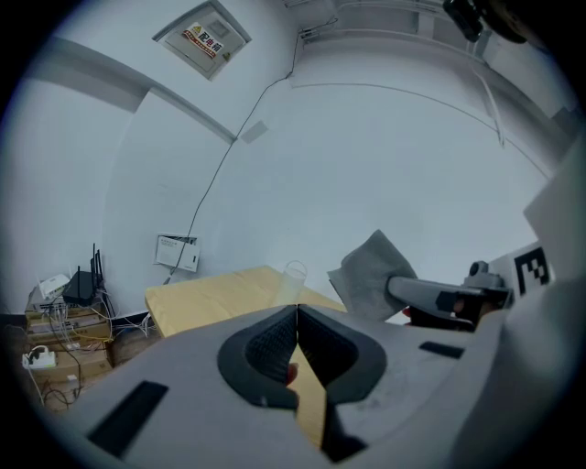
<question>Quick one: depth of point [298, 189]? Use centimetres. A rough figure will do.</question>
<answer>75 cm.</answer>
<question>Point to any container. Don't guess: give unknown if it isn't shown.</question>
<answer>[291, 280]</answer>
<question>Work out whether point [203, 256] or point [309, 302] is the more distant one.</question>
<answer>Point [203, 256].</answer>
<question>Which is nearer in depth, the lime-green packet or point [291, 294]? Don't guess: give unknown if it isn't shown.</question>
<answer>unknown</answer>
